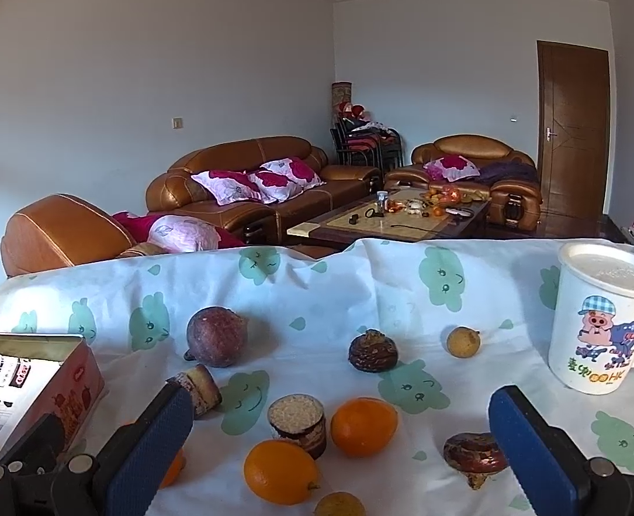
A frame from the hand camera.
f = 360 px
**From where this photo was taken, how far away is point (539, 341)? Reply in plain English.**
The range from the camera to point (539, 341) is 27 centimeters.

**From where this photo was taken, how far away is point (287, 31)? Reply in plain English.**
The range from the camera to point (287, 31) is 352 centimeters.

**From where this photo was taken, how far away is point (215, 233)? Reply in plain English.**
The range from the camera to point (215, 233) is 148 centimeters.

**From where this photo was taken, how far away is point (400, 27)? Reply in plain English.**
The range from the camera to point (400, 27) is 377 centimeters.

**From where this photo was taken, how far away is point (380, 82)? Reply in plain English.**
The range from the camera to point (380, 82) is 414 centimeters.

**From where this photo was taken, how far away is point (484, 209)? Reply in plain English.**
The range from the camera to point (484, 209) is 208 centimeters.

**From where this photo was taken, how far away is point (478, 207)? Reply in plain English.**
The estimated depth of point (478, 207) from the camera is 205 centimeters.

